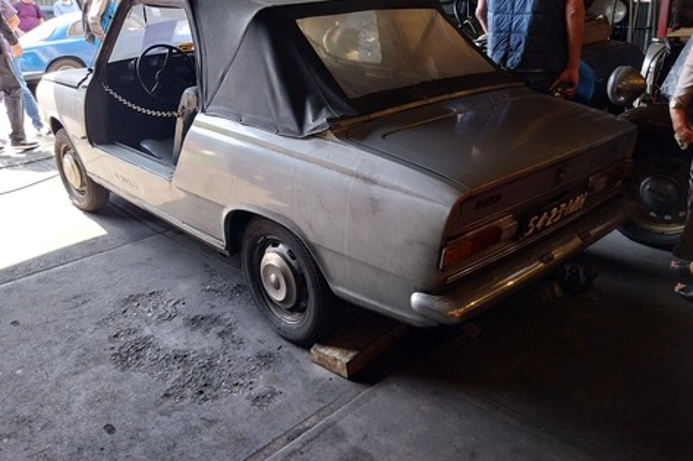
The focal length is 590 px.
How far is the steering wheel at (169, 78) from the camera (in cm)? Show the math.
Opposite edges: (165, 43), (165, 103)
Physical size ≈ 36.0 cm
Apparent size = 103 - 43 = 60 px
Depth = focal length × physical size / apparent size = 590 × 36.0 / 60 = 354.0 cm
